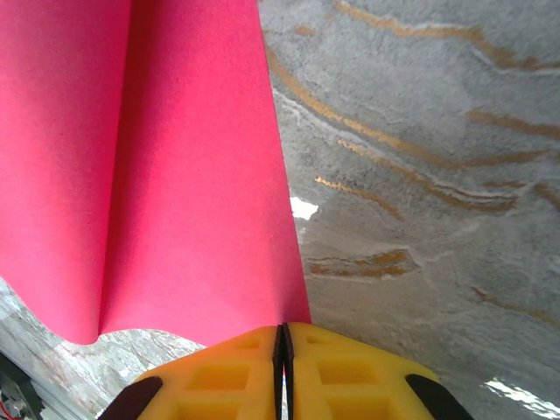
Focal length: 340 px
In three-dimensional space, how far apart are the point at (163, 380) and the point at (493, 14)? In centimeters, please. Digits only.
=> 7.8
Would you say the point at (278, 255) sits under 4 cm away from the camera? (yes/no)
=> No.
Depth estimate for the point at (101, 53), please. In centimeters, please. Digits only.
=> 6.9
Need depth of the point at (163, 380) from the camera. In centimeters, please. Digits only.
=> 6.3
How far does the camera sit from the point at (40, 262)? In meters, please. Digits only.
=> 0.111
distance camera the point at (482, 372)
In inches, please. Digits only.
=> 2.7
